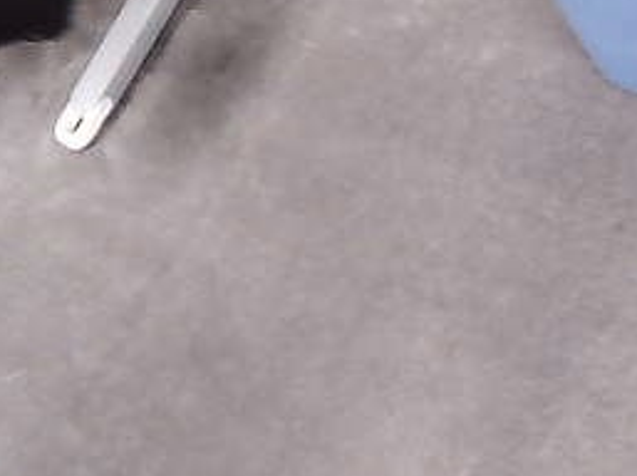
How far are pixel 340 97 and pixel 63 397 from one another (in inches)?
5.96

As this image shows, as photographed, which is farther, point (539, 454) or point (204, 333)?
point (204, 333)

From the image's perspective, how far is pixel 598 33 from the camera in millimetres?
344

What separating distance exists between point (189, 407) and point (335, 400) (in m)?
0.055

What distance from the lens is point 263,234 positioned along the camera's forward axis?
0.407 meters

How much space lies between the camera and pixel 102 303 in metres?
0.421

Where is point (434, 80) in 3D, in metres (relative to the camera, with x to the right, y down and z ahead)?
(0.042, -0.056, 0.407)

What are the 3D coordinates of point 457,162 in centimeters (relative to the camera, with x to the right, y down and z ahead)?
(4.8, -2.6, 38.9)

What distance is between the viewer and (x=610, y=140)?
370mm

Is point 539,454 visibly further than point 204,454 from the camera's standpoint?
No

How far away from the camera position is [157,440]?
15.21 inches

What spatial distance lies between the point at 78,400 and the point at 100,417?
0.013 meters

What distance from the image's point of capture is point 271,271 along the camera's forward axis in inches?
15.68

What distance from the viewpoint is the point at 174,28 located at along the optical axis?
46.9cm

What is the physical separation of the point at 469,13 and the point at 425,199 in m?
0.075

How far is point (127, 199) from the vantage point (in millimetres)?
439

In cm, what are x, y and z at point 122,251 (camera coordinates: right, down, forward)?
(-7.5, 0.5, 42.8)

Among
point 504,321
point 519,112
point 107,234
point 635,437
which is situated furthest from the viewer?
point 107,234

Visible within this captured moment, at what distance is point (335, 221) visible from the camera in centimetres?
39.7

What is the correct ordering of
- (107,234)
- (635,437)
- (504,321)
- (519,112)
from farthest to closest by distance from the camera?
(107,234) > (519,112) > (504,321) > (635,437)

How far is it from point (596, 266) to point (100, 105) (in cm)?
21.4

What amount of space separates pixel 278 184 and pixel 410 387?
98mm
